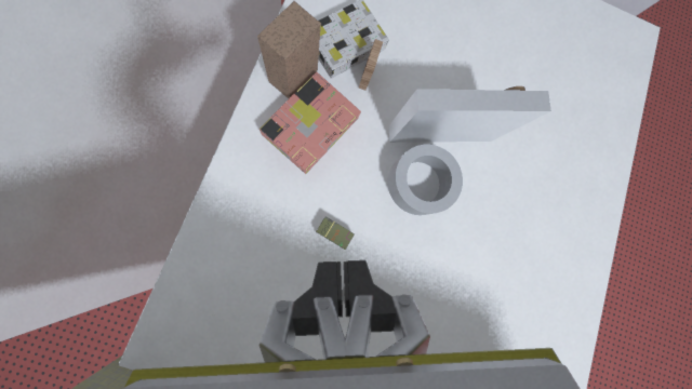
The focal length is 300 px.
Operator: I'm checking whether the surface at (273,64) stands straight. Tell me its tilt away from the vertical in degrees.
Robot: 0 deg
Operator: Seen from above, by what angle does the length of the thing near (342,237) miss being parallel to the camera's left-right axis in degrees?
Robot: 31 deg
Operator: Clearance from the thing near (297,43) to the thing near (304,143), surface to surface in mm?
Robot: 8 mm
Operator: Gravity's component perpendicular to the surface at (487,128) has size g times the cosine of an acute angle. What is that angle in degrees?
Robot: 90 deg
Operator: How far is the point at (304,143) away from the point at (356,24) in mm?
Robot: 233 mm
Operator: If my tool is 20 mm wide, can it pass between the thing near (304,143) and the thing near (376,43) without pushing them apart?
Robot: yes
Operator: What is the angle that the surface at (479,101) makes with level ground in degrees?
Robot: 0 deg
